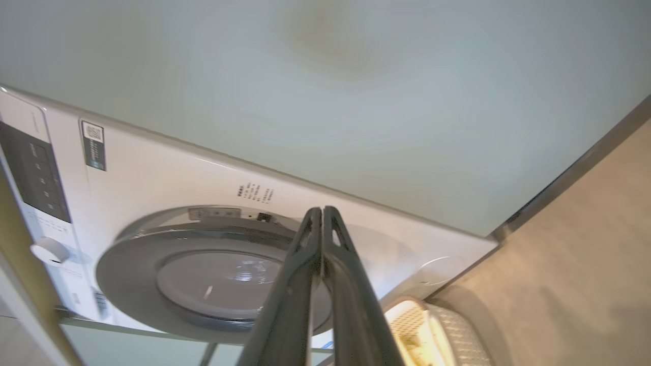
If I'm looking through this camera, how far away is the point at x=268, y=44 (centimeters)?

24.3 centimeters

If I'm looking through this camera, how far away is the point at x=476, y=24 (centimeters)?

23.6 centimeters

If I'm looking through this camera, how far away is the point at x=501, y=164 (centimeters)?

34.8 centimeters

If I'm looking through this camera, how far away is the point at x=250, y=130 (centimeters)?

30.1 centimeters

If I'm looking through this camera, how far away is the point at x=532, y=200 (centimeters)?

40.3 centimeters

